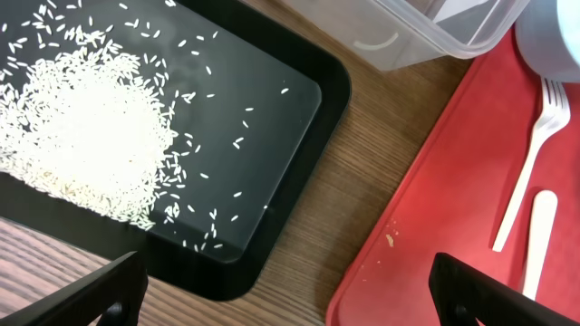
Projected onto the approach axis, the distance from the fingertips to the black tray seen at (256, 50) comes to 6.7 in.
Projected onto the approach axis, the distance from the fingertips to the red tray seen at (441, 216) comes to 5.7 in.
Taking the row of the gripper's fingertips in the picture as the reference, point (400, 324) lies below it.
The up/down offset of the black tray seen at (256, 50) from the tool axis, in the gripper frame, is 2.0 in up.
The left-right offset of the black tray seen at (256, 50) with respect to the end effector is 1.0 in to the left.
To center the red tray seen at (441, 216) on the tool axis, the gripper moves 5.4 in to the right and 3.4 in down.
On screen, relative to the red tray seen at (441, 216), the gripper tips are lower.
